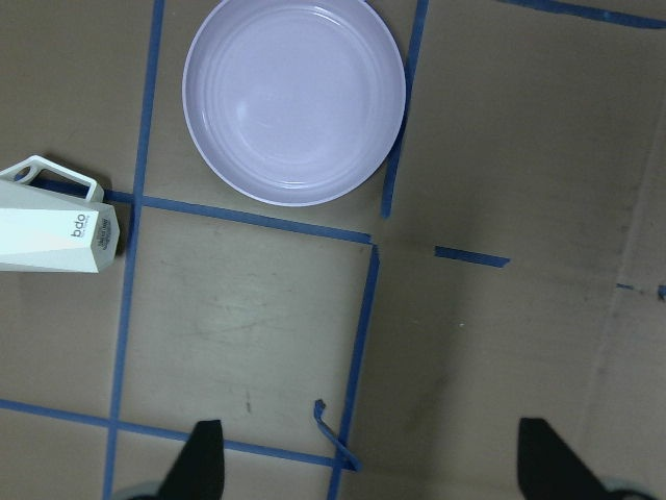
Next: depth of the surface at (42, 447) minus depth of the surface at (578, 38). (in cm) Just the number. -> 7.5
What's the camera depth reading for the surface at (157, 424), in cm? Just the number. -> 50.8
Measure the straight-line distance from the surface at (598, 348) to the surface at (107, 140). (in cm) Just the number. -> 52.8
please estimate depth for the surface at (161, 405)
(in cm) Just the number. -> 50.5
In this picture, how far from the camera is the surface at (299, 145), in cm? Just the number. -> 45.7
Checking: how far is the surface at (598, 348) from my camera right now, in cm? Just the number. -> 48.4
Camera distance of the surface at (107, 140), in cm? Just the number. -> 46.6
